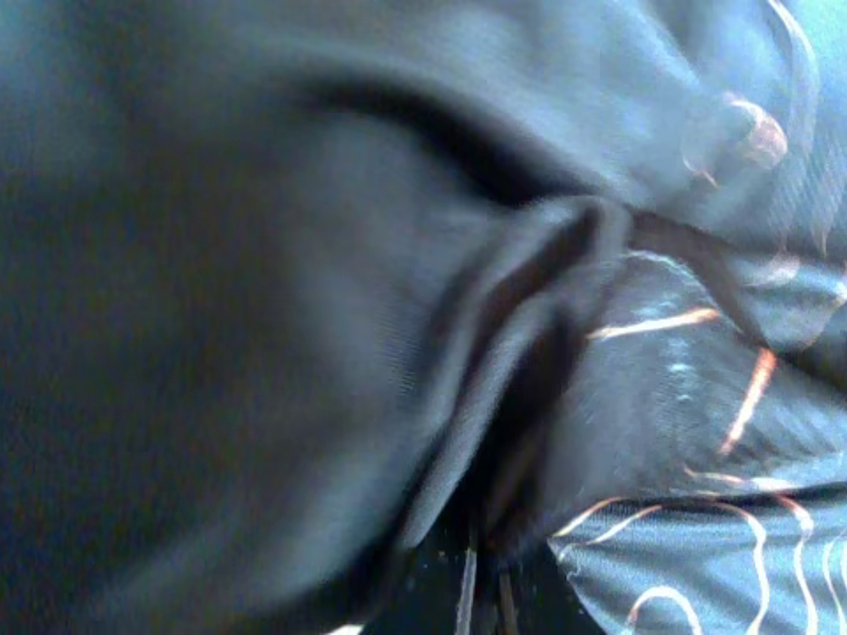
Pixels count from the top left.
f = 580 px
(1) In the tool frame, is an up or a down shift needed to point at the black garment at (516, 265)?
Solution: Up.
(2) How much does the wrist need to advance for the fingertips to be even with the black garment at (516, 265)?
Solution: Around 0.026 meters.
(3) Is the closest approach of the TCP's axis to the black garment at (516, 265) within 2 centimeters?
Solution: No.
